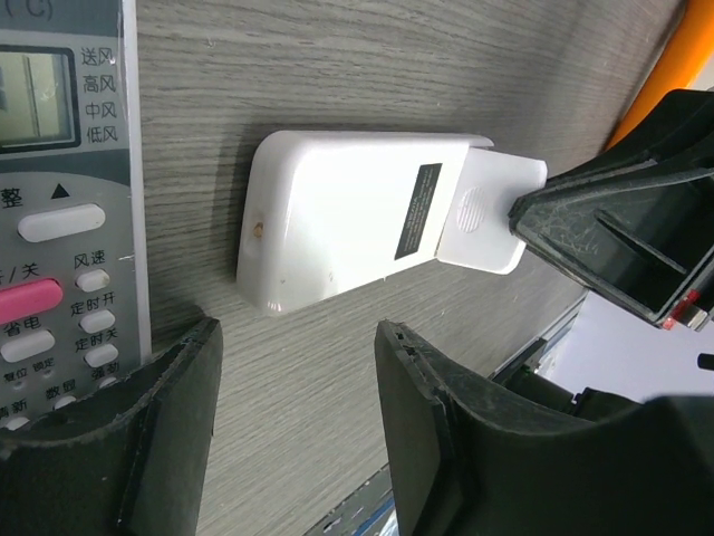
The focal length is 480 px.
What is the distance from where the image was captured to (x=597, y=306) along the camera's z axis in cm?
80.5

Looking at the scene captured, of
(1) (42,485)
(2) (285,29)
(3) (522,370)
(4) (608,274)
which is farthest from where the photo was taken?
(3) (522,370)

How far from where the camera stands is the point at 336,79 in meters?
0.145

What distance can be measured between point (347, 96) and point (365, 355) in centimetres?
13.5

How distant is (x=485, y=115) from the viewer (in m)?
0.236

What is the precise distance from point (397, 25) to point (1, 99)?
12.5 cm

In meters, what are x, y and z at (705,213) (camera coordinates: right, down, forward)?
(0.143, -0.022, 0.211)

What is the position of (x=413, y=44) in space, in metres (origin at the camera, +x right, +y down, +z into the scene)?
(0.019, -0.077, 0.168)

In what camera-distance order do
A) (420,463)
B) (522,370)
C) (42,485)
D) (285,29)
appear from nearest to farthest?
1. (42,485)
2. (420,463)
3. (285,29)
4. (522,370)

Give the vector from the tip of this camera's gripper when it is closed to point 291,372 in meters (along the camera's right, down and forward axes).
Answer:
(-0.011, 0.024, 0.048)

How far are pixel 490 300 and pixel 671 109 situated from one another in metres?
0.182

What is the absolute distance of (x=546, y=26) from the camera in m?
0.248

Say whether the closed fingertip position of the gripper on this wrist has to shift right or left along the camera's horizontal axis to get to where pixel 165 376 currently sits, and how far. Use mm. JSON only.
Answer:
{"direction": "left", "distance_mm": 21}

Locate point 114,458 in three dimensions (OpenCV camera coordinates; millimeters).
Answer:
(-31, 24, 59)

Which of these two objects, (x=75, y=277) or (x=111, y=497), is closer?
(x=111, y=497)

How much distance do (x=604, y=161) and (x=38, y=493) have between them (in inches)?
9.25

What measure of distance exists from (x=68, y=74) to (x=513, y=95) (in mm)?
226

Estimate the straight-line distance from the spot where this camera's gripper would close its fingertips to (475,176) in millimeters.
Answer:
101

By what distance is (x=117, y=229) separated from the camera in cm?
9.0

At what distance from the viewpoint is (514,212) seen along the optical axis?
200mm

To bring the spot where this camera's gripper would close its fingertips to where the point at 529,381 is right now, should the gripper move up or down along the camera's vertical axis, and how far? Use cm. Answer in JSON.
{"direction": "down", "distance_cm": 10.6}

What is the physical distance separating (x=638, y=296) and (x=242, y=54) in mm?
189

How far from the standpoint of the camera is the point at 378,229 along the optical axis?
0.543ft

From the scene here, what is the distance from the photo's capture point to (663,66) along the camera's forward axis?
1.449 ft

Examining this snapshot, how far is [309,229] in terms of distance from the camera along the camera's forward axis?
0.136 m

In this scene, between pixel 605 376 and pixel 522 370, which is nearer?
pixel 522 370
